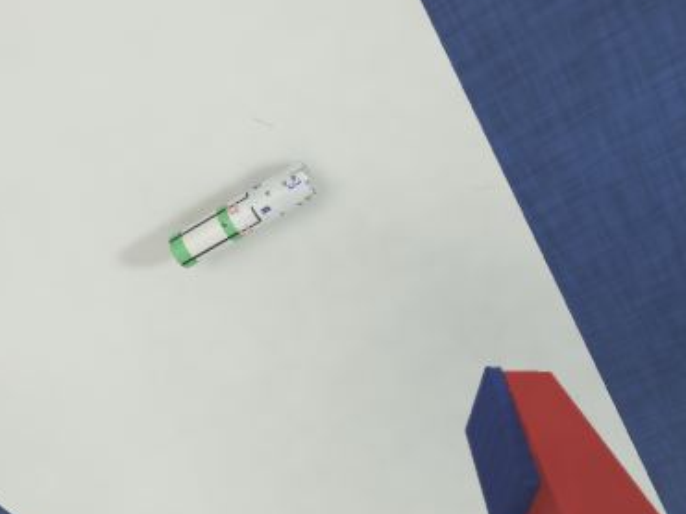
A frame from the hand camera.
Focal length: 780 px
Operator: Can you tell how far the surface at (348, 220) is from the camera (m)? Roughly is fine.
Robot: 0.23 metres
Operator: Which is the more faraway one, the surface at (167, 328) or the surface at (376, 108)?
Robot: The surface at (167, 328)
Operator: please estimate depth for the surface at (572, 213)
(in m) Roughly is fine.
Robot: 0.24 metres
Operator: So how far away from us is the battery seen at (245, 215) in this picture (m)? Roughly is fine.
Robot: 0.21 metres
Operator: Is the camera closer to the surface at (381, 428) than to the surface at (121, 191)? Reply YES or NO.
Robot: NO
